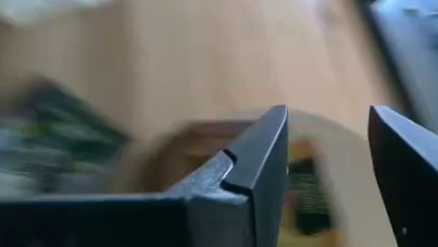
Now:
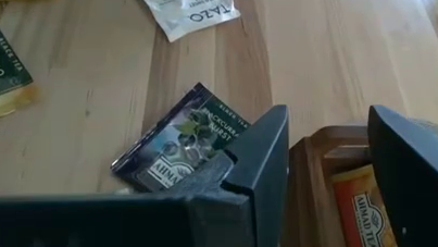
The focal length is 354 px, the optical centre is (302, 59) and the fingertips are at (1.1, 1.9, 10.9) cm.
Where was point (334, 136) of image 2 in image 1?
[200, 135]
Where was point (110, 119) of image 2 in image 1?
out of view
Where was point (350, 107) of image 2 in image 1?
[231, 102]
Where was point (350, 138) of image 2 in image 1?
[219, 136]
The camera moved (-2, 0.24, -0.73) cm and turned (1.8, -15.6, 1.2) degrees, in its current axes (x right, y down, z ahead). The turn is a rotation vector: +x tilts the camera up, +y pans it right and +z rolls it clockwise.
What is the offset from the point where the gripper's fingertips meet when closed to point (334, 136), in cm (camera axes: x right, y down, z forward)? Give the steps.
In image 1: (200, 135)
Lens distortion: small
Without the rotation = (200, 135) rotated by (-1.8, 15.6, -1.2) degrees = (300, 145)
Parallax in x = 300 - 334 = -34 px
Pixels from centre = 300 - 302 = -2 px
Depth = (focal length * move right - pixels from centre * move ahead) / parallax = (354 * (-2) - (-2) * (-0.73)) / (-34) = (-708 - 1.46) / (-34) = -709.46 / (-34) = 20.9 cm
Right of the camera = (x - centre x) * depth / focal length = (334 - 302) * 20.9 / 354 = 1.9 cm
Down from the camera = (y - centre y) * depth / focal length = (136 - 59) * 20.9 / 354 = 4.5 cm
From the fingertips = (right, down, depth) - fingertips = (1.9, 4.5, 20.9) - (1.1, 1.9, 10.9) = (0.8, 2.6, 10.0) cm
Between the fingers? no
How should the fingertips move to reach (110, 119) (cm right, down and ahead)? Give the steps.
In image 1: out of view, so can't triangulate
Depth ~ 20.9 cm
Right of the camera ~ -11.5 cm
Down from the camera ~ 3.6 cm
From the fingertips = (right, down, depth) - fingertips = (-11.5, 3.6, 20.9) - (1.1, 1.9, 10.9) = (-12.6, 1.7, 10.0) cm
Between the fingers? no
